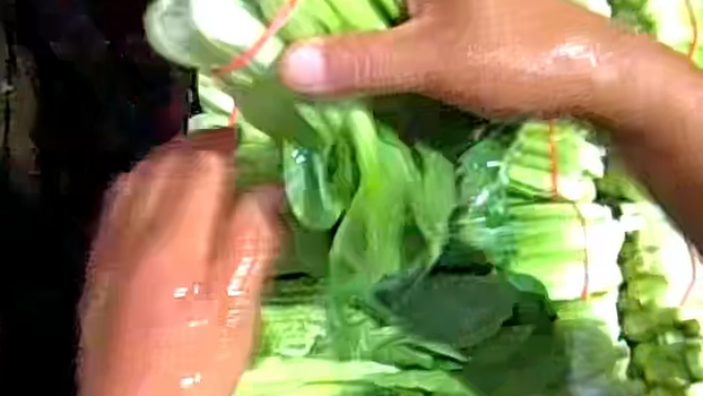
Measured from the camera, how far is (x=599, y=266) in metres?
0.542

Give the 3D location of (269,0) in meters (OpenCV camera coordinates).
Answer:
(-0.032, -0.076, 0.310)

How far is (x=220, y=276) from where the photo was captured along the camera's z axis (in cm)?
36.4

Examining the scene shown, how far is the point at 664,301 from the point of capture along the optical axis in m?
0.537

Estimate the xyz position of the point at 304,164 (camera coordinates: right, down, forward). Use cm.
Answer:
(-2.1, -1.5, 35.4)

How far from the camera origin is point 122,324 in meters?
0.359

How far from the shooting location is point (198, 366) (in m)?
0.352

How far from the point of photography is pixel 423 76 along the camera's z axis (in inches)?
12.76

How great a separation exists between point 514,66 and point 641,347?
0.953 ft

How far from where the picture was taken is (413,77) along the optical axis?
0.325 metres

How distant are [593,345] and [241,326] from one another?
0.233m

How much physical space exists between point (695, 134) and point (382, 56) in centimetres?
12.3

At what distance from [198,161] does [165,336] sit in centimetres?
8.4

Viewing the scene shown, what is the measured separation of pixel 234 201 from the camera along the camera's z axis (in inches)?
14.97

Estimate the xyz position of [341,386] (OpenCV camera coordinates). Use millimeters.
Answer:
(-6, 107, 479)

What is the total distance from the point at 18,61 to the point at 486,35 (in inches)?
25.43

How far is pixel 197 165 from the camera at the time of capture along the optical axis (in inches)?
15.14
